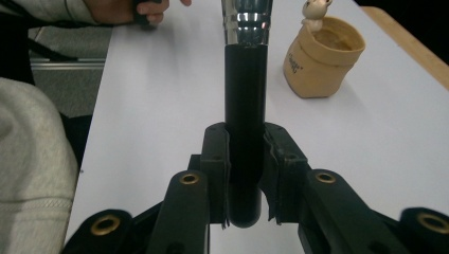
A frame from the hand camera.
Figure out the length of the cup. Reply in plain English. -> 4.1 inches or so.
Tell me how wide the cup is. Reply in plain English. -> Probably around 2.9 inches.
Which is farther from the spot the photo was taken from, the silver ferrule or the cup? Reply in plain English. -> the cup
